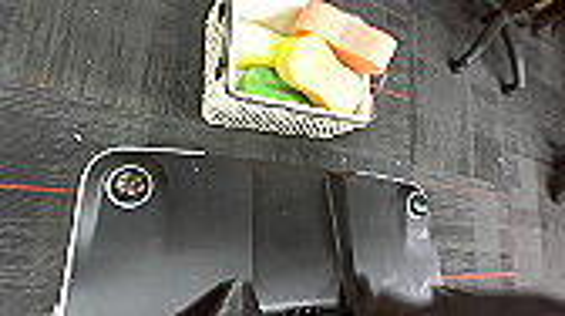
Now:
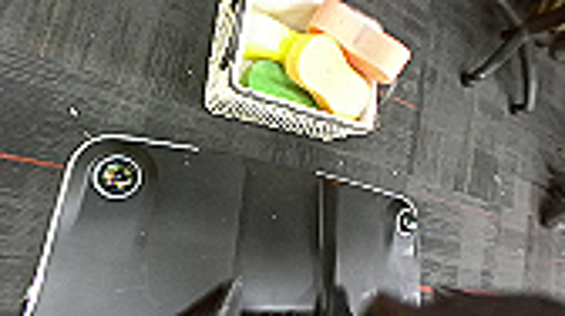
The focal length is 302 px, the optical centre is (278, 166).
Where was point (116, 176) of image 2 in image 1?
[129, 183]
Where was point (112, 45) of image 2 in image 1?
[109, 69]
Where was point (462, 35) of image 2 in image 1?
[444, 24]
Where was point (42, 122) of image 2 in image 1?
[48, 150]
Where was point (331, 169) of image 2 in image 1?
[335, 167]
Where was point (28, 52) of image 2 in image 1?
[29, 84]
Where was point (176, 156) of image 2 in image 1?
[183, 162]
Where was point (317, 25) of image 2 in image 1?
[303, 25]
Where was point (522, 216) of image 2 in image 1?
[532, 195]
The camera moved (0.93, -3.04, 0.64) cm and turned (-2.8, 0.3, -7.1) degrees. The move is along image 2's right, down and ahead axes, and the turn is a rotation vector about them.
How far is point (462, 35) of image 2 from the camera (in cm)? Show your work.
In image 1: (444, 24)
Lens distortion: small
Corrected for the turn = (444, 24) rotated by (2.8, -0.3, 7.1) degrees = (463, 28)
Shift in y = 28 - 35 = -7 px, too small to triangulate
Estimated depth ≈ 124.5 cm
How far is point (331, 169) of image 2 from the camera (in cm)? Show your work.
In image 1: (335, 167)
Lens distortion: small
Corrected for the turn = (335, 167) rotated by (2.8, -0.3, 7.1) degrees = (334, 159)
Shift in y = 159 - 169 = -10 px
Pixels from centre = 159 - 166 = -7 px
Depth = (focal length · move down - pixels from centre · move ahead) / shift = (302 · (-3.04) - (-7) · 0.64) / (-10) = (-918.08 - (-4.48)) / (-10) = -913.6 / (-10) = 91.4 cm
